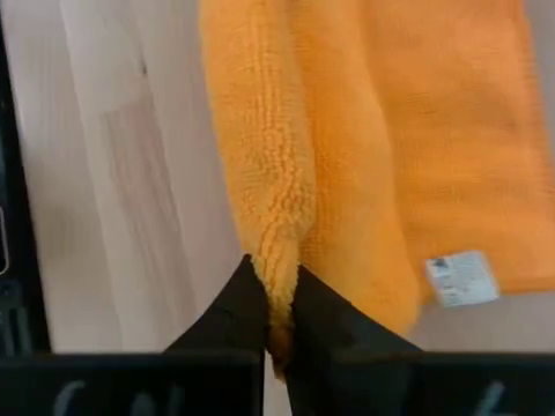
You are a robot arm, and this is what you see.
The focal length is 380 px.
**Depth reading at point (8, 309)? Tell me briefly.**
Somewhere near 203 mm.

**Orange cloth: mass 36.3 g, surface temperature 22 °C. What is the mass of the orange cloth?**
36.3 g

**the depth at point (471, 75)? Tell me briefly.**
Depth: 171 mm.

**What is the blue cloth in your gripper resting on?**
The cloth is orange, on a wooden surface.

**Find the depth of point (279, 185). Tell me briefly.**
Roughly 91 mm.

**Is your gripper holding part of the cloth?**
Yes, the cloth is pinched between your gripper's fingers.

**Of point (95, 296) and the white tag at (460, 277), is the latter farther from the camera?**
no

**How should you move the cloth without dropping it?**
Keep a firm pinch on the gathered fabric and lift it slowly so it doesn't slip out.

